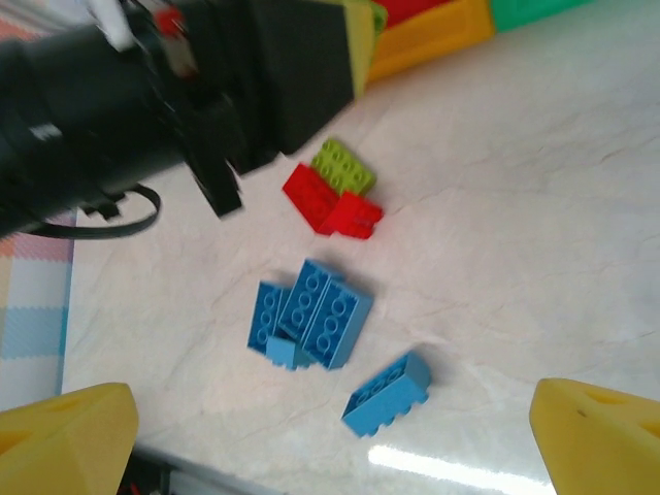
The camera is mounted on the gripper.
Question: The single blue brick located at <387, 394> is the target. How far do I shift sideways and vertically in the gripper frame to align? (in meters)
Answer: Right by 0.039 m, down by 0.131 m

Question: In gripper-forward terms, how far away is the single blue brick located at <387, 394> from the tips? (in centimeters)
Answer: Approx. 12.9 cm

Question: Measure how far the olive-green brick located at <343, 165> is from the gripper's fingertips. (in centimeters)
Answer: Approx. 26.9 cm

